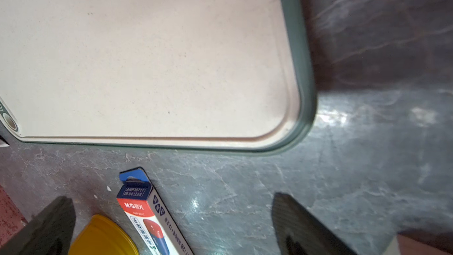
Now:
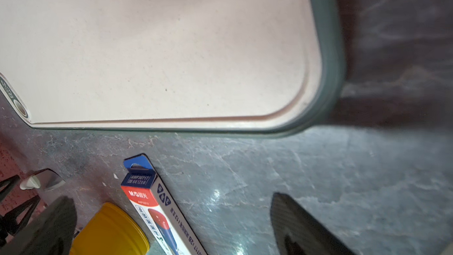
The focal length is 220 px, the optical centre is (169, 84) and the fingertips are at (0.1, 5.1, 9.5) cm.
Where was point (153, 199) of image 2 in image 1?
[149, 210]
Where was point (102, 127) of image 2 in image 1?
[101, 143]
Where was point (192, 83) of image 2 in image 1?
[193, 108]
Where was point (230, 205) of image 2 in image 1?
[221, 213]
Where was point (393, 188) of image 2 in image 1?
[352, 195]
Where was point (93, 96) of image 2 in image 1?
[95, 114]
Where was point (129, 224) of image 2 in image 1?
[119, 235]
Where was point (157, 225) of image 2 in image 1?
[151, 234]
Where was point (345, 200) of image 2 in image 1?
[317, 205]
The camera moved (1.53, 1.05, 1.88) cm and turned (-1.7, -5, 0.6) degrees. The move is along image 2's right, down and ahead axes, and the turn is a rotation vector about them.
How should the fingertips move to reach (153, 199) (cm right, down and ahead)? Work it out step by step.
Same point in image 1: (149, 210)
Lens distortion: small
Corrected for the turn = (149, 210) rotated by (1.7, 5, -0.6) degrees = (170, 201)
Parallax in x = 170 − 153 = 17 px
Pixels from centre = 170 − 169 = 1 px
Depth = (focal length × move right − pixels from centre × move ahead) ÷ parallax = (220 × 1.53 − 1 × 1.88) ÷ 17 = (336.6 − 1.88) ÷ 17 = 334.72 ÷ 17 = 19.7 cm
Right of the camera ≈ -1.4 cm
Down from the camera ≈ 9.6 cm
Offset = (right, down, depth) − fingertips = (-1.4, 9.6, 19.7) − (0.1, 5.1, 9.5) = (-1.5, 4.5, 10.2) cm
Is that point where the fingertips would close? no
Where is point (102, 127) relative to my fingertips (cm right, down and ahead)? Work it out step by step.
Same point in image 1: (101, 143)
Lens distortion: small
Corrected for the turn = (101, 143) rotated by (1.7, 5, -0.6) degrees = (123, 135)
Parallax in x = 123 − 102 = 21 px
Pixels from centre = 123 − 169 = -46 px
Depth = (focal length × move right − pixels from centre × move ahead) ÷ parallax = (220 × 1.53 − (-46) × 1.88) ÷ 21 = (336.6 − (-86.48)) ÷ 21 = 423.08 ÷ 21 = 20.1 cm
Right of the camera ≈ -6.1 cm
Down from the camera ≈ 3.7 cm
Offset = (right, down, depth) − fingertips = (-6.1, 3.7, 20.1) − (0.1, 5.1, 9.5) = (-6.2, -1.4, 10.6) cm
Is that point where the fingertips would close? no
